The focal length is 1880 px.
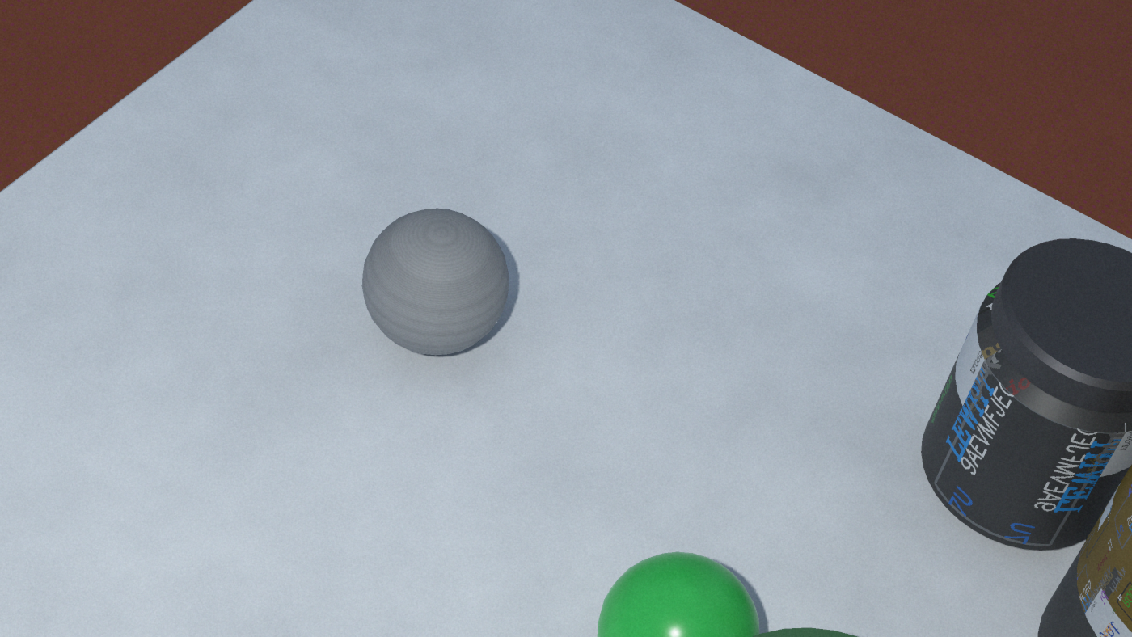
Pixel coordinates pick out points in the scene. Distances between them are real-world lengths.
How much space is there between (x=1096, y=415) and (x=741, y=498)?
0.414 feet

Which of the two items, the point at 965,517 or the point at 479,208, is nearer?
the point at 965,517

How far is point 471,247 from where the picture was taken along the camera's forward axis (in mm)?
650

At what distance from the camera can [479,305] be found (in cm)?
65.1

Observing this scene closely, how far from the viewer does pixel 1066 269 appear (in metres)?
0.617

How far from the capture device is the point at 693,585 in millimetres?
570

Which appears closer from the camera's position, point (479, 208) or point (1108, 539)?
point (1108, 539)

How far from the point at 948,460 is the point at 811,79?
0.719ft

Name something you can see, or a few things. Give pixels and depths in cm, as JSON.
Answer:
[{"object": "ball", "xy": [435, 281], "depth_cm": 64.3}]

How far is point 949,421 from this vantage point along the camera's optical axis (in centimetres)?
64.4

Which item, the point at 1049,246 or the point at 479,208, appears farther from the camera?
the point at 479,208

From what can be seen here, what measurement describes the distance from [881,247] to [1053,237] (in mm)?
74

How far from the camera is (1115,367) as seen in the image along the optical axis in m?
0.592

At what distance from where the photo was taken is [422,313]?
64.6 cm

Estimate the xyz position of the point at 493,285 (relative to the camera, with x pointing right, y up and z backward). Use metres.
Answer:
(-0.025, 0.011, -0.654)

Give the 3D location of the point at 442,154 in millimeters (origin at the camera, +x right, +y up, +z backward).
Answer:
(-49, 65, -747)

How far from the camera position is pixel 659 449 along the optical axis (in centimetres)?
66.7

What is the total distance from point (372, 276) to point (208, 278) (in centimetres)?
7.4
